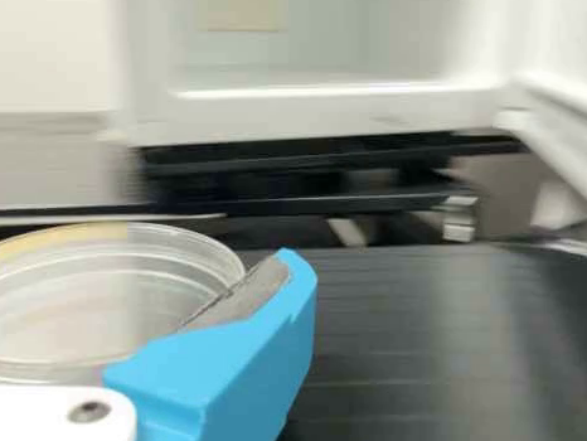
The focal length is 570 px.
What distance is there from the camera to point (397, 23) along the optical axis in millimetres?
549

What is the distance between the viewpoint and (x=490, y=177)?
475mm

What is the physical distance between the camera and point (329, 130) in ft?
1.442

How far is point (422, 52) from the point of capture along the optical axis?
0.521 metres

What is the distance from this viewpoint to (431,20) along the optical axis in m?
0.506

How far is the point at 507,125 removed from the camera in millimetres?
453

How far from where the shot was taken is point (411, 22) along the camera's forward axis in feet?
1.745

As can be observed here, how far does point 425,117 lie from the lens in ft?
1.494
